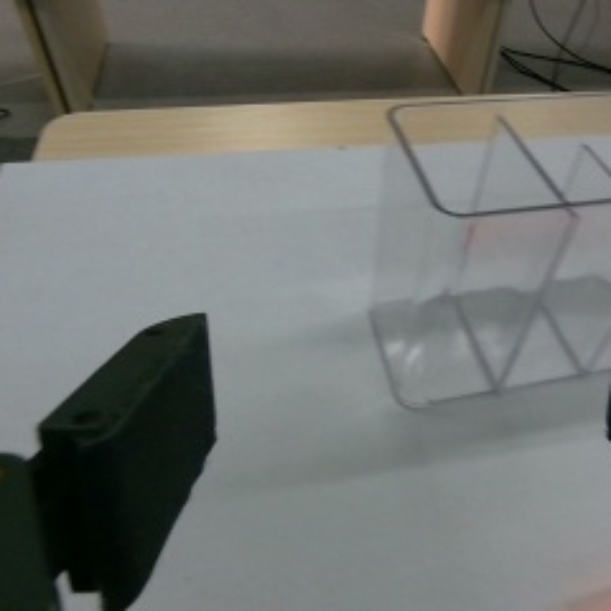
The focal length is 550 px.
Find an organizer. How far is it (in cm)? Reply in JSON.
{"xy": [574, 215], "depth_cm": 16.9}
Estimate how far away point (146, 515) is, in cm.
6.9
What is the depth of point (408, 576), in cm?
18.6
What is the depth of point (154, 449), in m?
0.071
